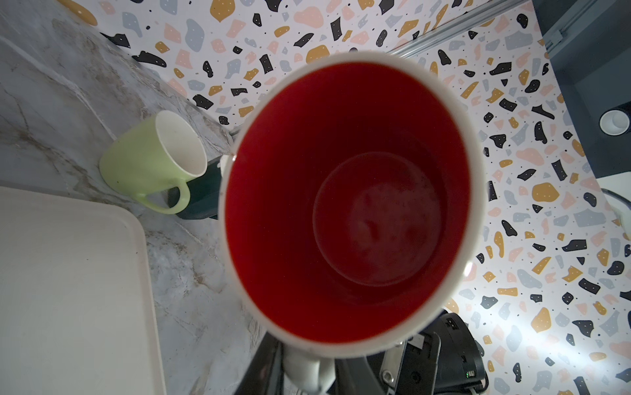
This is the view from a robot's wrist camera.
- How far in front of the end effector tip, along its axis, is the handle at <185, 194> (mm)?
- 189 millimetres
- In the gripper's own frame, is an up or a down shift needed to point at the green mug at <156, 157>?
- Up
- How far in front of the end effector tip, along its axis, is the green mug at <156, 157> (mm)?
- 185 millimetres
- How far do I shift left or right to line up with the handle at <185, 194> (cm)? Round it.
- 16 centimetres left
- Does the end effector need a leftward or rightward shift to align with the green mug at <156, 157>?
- Left
